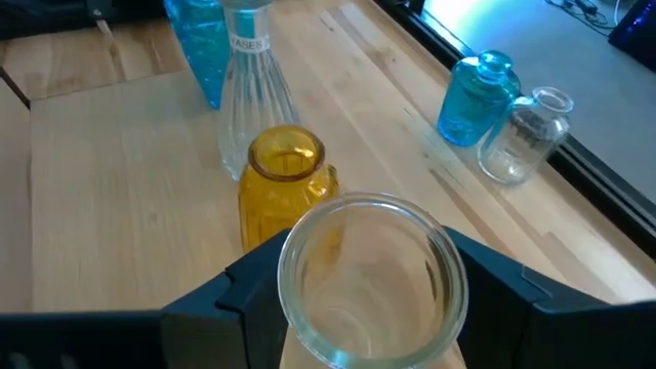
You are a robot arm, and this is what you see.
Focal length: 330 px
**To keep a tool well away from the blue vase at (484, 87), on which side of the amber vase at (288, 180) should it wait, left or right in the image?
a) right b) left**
b) left

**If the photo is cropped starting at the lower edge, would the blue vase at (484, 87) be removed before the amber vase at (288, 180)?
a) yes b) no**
b) no

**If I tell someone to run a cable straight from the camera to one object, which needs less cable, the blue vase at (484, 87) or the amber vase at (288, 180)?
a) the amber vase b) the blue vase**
a) the amber vase

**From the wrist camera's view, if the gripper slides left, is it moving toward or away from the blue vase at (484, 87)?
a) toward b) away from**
b) away from

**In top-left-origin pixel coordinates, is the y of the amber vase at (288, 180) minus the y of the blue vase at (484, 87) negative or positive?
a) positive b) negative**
a) positive

